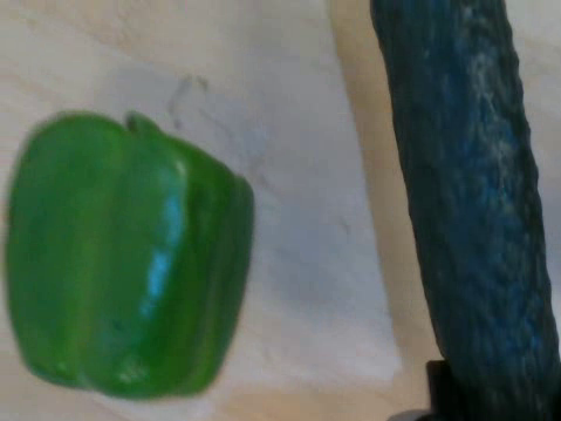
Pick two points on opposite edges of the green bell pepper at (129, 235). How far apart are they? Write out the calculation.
True span: about 9.3 cm
Edges: (121, 397), (135, 114)
Span in pixels = sqrt((135 - 121)^2 + (397 - 114)^2) = 283 px
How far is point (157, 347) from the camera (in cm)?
21.6
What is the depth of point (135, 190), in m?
0.213
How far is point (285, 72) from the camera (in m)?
0.279
